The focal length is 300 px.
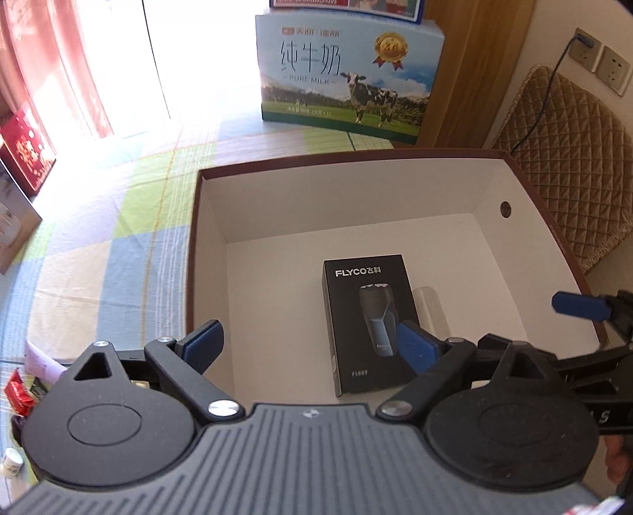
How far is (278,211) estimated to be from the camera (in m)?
0.31

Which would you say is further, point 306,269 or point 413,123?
point 413,123

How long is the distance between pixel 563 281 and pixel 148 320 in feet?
1.48

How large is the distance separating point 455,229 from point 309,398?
0.920 ft

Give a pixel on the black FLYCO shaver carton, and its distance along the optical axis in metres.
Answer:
(367, 317), 0.253 metres

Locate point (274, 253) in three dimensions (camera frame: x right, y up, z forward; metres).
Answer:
(-0.042, -0.001, 0.339)

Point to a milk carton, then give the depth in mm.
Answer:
[348,79], 392 mm

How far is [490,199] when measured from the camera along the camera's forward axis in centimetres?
33.2

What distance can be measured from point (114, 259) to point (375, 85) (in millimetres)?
447

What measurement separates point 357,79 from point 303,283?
31.2 cm

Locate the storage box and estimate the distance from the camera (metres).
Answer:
(276, 197), 0.294 metres

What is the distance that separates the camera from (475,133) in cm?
72.4

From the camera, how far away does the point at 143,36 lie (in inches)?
38.59

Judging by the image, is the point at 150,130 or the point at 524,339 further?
the point at 150,130

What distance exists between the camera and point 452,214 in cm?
37.4

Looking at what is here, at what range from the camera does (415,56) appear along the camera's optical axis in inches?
13.07

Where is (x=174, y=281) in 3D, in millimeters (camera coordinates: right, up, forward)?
(-159, -33, 319)

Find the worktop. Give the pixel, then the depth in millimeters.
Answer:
(118, 237), 350 millimeters

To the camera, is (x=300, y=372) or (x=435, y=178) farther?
(x=435, y=178)

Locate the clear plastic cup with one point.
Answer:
(429,305)

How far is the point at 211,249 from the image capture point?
267mm

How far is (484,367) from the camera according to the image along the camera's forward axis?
0.276 feet
